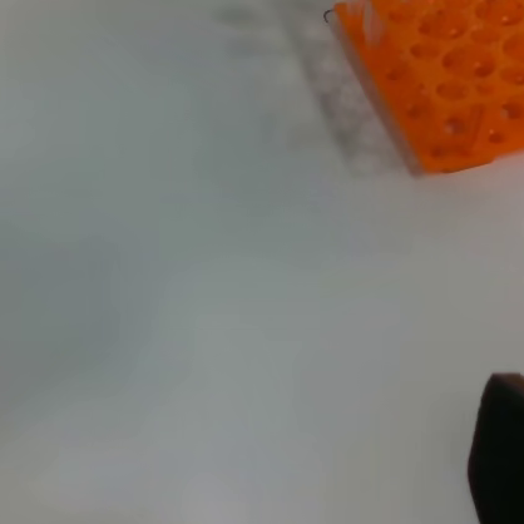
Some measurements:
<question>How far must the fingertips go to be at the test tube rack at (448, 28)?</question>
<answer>I'd put it at 380 millimetres.</answer>
